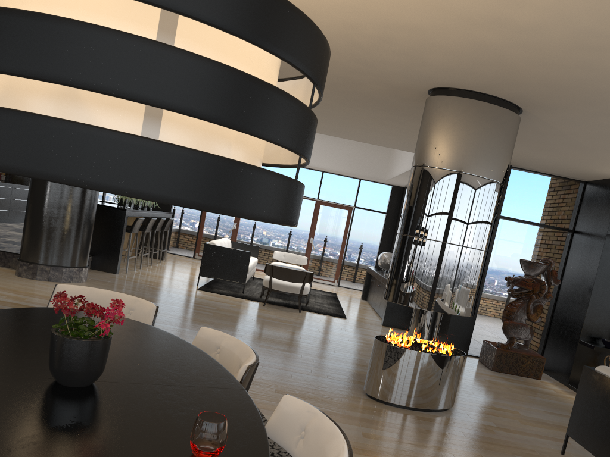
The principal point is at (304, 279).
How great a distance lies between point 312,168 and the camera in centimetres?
1291

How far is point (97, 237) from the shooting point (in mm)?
8501

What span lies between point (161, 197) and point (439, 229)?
4055mm

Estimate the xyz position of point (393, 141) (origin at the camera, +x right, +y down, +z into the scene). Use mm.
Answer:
(1214, -1881, 7216)

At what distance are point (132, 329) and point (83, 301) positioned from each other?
76cm

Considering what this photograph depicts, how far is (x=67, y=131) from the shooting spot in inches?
21.0

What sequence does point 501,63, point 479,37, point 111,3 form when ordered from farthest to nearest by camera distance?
1. point 501,63
2. point 479,37
3. point 111,3

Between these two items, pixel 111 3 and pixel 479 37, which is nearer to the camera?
pixel 111 3

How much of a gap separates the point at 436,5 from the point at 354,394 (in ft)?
10.3

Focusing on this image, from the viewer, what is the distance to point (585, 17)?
107 inches

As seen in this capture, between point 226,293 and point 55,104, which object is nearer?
point 55,104

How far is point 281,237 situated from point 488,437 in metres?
11.2

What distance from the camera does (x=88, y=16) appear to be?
23.2 inches

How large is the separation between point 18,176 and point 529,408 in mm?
11008

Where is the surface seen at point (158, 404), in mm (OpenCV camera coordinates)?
(-466, 401, 1670)

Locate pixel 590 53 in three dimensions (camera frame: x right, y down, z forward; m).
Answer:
(1.70, -1.34, 3.13)

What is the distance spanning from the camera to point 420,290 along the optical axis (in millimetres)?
4459

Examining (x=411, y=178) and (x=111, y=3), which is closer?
(x=111, y=3)

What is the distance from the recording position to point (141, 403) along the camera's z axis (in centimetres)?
165

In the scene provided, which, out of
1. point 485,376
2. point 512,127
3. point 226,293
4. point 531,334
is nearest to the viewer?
point 512,127

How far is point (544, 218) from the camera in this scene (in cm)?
742

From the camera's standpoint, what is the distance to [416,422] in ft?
14.1

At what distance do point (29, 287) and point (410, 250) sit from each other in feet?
15.4
